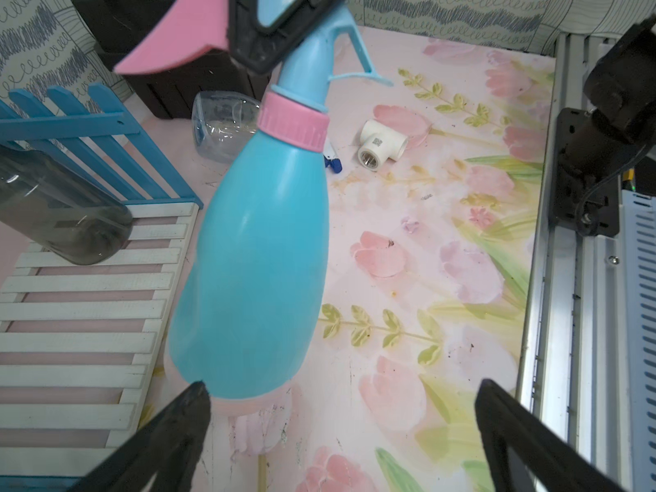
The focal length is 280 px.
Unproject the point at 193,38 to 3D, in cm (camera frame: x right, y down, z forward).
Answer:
(-5.1, -7.4, 10.6)

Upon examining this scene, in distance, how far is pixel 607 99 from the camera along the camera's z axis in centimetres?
25.3

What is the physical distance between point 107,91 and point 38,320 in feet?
0.838

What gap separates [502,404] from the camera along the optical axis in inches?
3.13

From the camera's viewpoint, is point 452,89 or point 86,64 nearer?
point 452,89

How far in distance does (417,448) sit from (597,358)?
19.4 centimetres

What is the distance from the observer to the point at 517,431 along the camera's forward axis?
7.3 centimetres

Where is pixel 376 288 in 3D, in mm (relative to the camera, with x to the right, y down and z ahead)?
(56, 45, 317)

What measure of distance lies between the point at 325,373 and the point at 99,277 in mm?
287

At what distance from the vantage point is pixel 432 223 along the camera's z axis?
0.345 metres

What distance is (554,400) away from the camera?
250mm

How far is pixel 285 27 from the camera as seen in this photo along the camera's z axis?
10.4cm

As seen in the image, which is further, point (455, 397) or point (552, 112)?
point (552, 112)

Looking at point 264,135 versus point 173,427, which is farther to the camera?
point 264,135

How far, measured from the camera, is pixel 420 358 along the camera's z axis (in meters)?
0.280

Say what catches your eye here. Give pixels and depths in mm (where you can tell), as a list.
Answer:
- white pipe fitting (380,143): 365 mm
- clear bottle (223,128)

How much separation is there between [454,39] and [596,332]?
1.930ft

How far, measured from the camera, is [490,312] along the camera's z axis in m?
0.290
